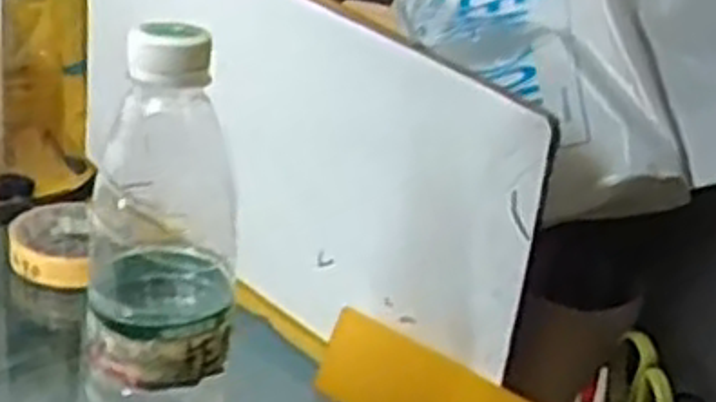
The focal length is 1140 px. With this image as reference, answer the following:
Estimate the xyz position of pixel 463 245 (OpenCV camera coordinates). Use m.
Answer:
(0.056, 0.023, 0.601)

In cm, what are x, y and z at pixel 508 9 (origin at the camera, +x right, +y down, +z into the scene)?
(8.4, -10.7, 64.1)

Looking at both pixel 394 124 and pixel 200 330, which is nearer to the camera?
pixel 200 330

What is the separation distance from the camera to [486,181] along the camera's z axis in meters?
0.57

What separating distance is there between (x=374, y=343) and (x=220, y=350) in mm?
151

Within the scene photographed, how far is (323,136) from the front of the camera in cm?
67.4

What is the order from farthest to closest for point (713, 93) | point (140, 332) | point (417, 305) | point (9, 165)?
1. point (9, 165)
2. point (417, 305)
3. point (713, 93)
4. point (140, 332)

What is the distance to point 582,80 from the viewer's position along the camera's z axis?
0.58 m

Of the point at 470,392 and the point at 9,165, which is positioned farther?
the point at 9,165

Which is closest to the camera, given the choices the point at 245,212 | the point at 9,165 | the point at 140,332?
the point at 140,332

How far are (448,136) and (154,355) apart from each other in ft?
0.66

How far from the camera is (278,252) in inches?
28.30

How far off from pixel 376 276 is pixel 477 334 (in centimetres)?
8.5

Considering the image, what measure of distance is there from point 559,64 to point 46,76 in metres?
0.43

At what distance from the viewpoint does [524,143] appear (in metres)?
0.54

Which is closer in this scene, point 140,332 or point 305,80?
point 140,332

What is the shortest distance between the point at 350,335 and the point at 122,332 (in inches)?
7.28

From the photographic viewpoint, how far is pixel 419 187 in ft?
2.04

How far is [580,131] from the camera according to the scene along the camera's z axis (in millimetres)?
578

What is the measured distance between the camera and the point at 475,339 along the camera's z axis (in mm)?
606

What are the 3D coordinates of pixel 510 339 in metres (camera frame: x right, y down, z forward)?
(0.078, 0.071, 0.581)

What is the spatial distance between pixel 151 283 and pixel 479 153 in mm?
174

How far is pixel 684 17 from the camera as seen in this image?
58.0cm
